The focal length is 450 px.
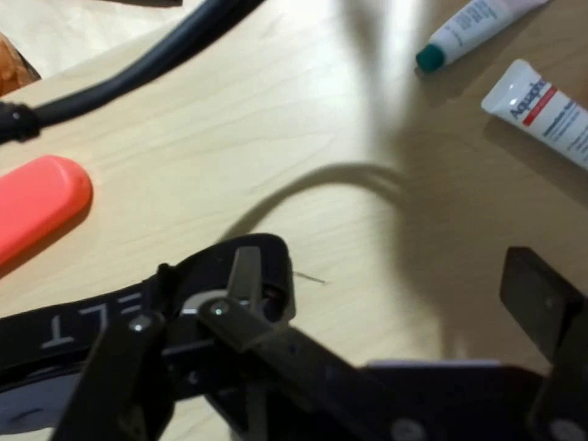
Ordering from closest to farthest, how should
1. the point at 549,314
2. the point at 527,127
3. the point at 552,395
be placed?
1. the point at 552,395
2. the point at 549,314
3. the point at 527,127

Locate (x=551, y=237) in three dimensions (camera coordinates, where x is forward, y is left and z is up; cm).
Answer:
(20.8, -12.0, -0.8)

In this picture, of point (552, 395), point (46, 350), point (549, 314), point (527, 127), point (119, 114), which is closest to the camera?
point (552, 395)

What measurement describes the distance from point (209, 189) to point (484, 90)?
145mm

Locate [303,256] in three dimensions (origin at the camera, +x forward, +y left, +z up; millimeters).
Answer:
(227, -5, -18)

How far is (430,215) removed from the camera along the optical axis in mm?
217

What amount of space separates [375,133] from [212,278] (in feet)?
0.348

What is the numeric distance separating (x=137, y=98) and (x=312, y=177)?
106 millimetres

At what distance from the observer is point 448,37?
0.205 m

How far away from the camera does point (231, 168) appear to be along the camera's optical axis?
23.5cm

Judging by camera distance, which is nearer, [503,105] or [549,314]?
[549,314]

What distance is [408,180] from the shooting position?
219 mm

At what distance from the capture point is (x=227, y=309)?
11.5cm

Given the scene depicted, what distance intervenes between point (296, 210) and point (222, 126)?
6.0cm

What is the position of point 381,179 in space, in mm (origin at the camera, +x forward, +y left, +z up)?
(222, -43, 20)

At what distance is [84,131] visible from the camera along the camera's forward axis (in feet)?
0.820

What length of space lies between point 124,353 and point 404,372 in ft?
0.196

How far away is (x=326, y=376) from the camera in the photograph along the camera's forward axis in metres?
0.084

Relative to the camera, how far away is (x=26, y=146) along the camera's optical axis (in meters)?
0.256

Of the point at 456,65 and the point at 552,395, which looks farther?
the point at 456,65

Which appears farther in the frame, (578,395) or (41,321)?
(41,321)

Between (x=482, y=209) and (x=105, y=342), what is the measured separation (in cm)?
17.6

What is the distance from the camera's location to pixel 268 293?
20.5 cm
